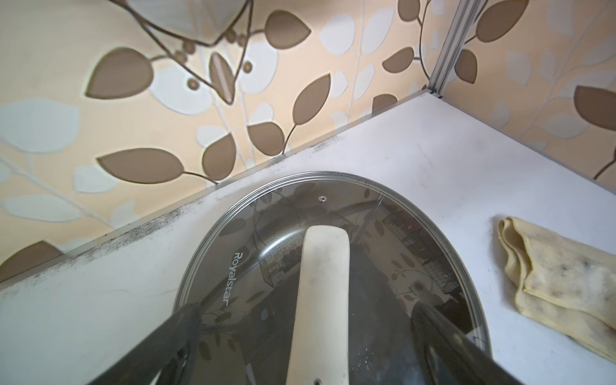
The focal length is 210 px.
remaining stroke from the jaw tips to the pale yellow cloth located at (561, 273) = 147 millimetres
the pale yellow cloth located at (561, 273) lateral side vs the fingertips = right
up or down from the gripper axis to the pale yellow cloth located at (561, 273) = down
